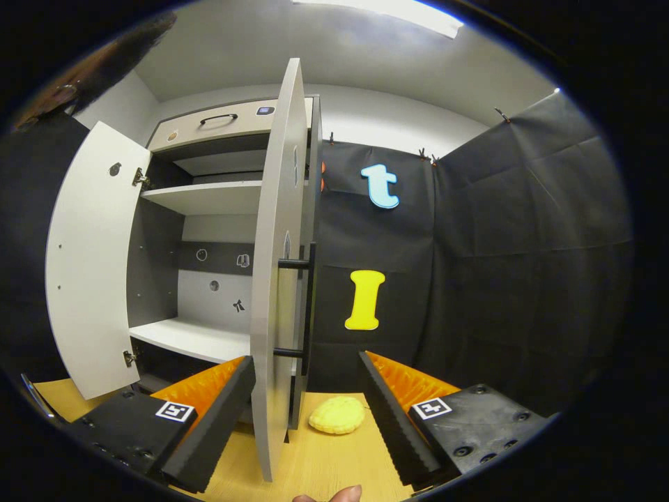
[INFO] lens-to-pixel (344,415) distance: 48 centimeters
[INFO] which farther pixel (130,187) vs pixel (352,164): Pixel (352,164)
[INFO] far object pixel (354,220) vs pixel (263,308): Pixel (354,220)
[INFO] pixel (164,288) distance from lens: 60 centimeters
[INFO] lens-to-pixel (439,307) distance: 100 centimeters
